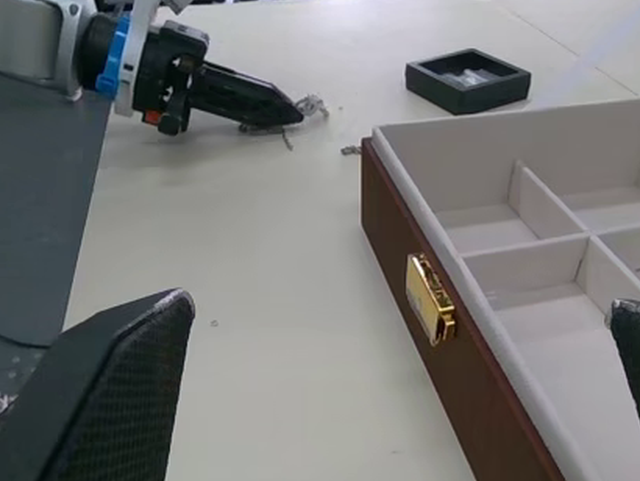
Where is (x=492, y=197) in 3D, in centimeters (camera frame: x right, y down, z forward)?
(9.2, -2.3, 32.1)

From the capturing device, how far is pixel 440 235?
220 mm

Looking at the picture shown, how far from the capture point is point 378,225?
0.289m

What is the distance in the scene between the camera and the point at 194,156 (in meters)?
0.400

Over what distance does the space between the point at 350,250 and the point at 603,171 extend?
14.6 cm

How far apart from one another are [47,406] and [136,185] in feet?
1.060

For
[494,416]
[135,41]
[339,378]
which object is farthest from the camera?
[135,41]

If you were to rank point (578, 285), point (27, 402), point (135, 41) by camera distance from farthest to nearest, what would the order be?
point (135, 41), point (578, 285), point (27, 402)

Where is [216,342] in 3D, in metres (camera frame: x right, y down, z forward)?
(-0.044, 0.044, 0.260)

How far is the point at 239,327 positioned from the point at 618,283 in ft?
0.528

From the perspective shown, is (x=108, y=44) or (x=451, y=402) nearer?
(x=451, y=402)

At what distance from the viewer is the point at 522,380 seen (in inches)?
6.49

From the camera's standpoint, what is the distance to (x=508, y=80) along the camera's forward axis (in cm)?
44.0

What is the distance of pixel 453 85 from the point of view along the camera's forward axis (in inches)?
17.22

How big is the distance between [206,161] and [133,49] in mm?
78

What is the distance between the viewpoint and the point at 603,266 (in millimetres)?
251

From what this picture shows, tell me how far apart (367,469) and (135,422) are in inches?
5.81

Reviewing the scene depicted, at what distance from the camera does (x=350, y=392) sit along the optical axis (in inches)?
9.22

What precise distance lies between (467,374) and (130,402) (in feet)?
0.469

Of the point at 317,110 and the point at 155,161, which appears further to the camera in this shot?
the point at 317,110

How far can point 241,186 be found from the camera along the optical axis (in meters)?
0.366

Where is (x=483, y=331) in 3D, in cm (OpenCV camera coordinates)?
(5.1, 2.9, 18.7)
